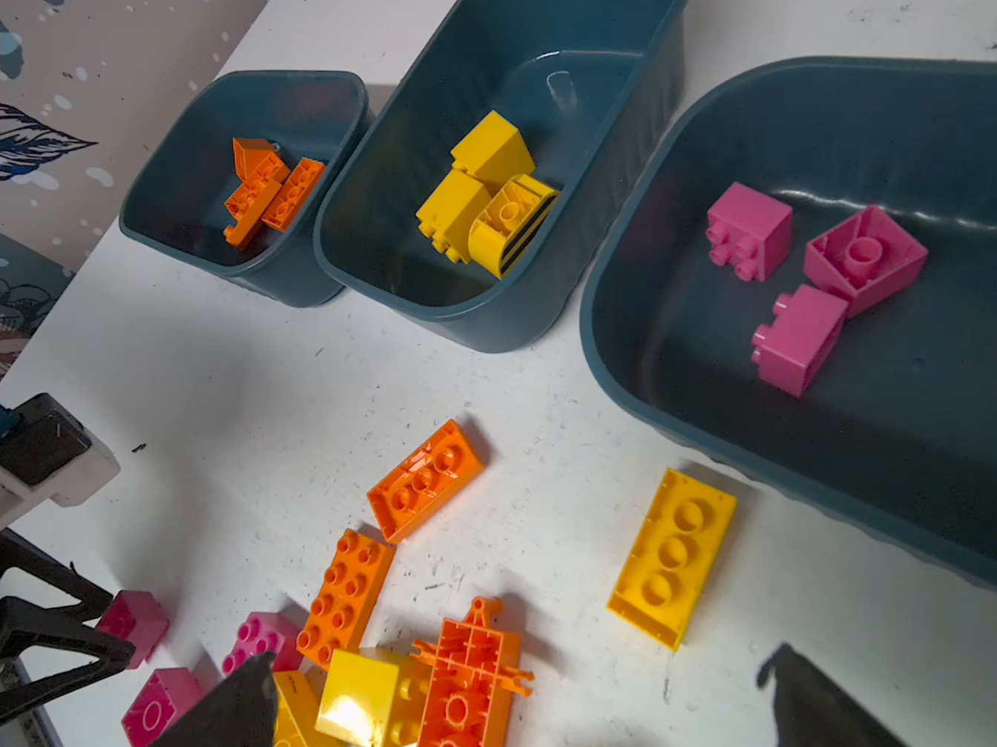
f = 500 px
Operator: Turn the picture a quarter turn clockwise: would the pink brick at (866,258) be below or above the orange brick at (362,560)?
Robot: below
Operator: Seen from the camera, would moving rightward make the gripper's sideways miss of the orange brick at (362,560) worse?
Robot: yes
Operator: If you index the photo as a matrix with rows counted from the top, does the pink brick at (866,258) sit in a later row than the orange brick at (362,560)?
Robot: no
